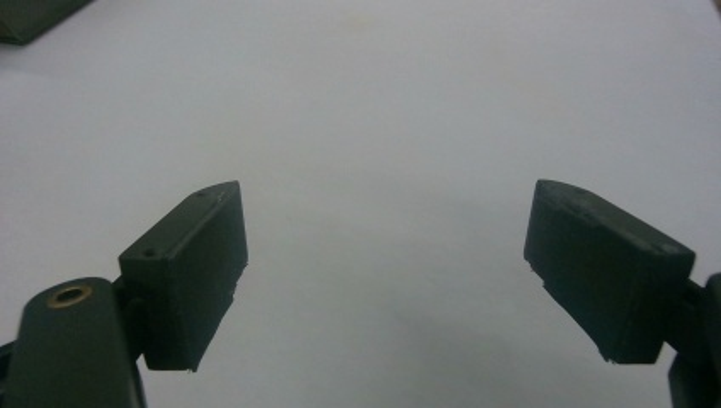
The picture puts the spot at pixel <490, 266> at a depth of 156 mm.
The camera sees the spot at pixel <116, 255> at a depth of 165 mm.
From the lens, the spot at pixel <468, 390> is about 127 mm away.
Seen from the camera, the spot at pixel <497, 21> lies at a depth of 281 mm.
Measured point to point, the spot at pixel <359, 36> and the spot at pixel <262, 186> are 150 mm apart.
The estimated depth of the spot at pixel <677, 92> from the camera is 222 mm.
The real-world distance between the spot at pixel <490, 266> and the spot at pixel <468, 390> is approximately 51 mm.
